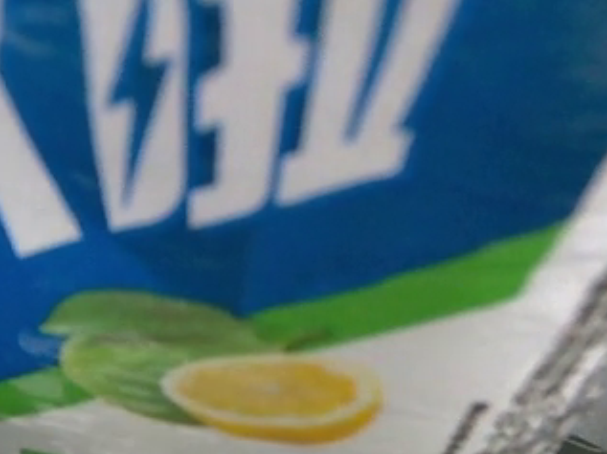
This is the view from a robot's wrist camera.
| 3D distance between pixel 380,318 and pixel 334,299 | 0.4 cm |
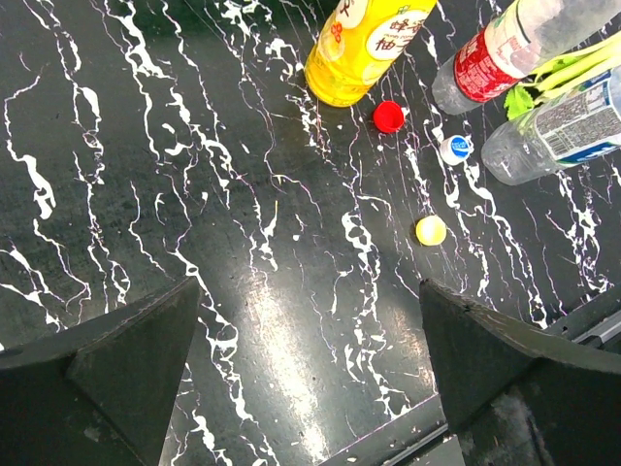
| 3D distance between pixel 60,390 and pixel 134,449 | 3.9 cm |
